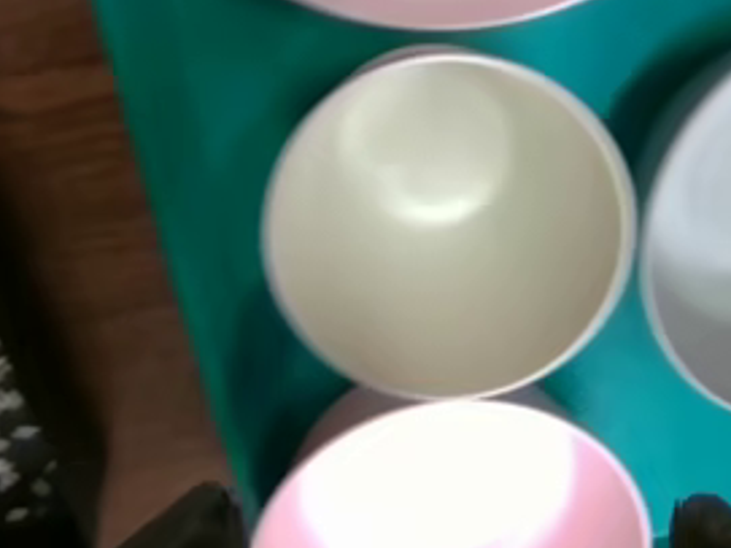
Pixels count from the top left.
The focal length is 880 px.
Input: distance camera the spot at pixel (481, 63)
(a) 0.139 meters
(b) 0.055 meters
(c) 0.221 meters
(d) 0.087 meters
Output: c
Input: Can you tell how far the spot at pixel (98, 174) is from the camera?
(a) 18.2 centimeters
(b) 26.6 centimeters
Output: b
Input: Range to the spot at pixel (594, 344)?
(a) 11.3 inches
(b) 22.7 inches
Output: a
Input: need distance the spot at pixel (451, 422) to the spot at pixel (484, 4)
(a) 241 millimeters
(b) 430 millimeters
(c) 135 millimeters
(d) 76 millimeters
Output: c
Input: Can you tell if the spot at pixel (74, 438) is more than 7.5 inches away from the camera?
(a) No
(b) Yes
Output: b
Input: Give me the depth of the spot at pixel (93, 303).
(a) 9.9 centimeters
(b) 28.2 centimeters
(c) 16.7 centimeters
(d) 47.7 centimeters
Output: b
